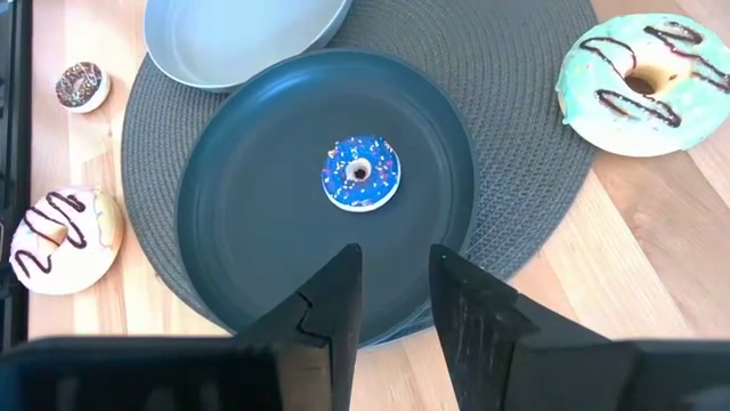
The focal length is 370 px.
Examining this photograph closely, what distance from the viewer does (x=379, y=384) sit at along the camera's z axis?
0.692 ft

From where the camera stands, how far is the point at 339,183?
22.7cm

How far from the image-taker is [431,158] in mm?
230

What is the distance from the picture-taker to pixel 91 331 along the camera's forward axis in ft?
0.898

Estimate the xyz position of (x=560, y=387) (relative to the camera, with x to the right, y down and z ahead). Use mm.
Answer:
(25, 23, 47)

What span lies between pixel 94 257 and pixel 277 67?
0.621 ft

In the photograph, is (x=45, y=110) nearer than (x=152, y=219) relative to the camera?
No

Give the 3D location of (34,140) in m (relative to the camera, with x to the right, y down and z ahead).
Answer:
(-0.319, -0.063, 0.354)

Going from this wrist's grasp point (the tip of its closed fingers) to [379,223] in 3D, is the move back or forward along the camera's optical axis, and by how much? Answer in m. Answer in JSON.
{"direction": "forward", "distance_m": 0.121}

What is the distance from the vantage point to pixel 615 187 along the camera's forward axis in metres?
0.207

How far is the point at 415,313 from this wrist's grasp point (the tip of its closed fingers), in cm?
9.7

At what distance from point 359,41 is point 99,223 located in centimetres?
23.5

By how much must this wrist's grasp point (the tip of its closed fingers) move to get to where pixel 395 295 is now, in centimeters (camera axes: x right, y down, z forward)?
(0.7, 3.2, 10.3)

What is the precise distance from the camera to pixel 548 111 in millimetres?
228

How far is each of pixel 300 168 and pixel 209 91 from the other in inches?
4.04

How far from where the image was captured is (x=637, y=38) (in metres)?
0.201

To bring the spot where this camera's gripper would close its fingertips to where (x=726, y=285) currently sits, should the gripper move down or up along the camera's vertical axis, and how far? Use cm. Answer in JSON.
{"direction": "down", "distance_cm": 2.1}

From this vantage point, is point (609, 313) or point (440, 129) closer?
point (609, 313)

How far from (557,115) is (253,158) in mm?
201

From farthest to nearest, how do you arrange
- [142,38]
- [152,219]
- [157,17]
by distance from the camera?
1. [142,38]
2. [157,17]
3. [152,219]

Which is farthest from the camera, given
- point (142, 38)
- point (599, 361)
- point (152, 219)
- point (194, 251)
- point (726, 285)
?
point (142, 38)

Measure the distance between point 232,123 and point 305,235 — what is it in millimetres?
94

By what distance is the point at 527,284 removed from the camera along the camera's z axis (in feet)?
0.673

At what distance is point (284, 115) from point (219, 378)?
251 mm

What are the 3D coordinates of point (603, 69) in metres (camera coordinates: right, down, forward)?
(0.129, -0.074, 0.198)

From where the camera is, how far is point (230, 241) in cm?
24.8

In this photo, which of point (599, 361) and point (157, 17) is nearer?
point (599, 361)
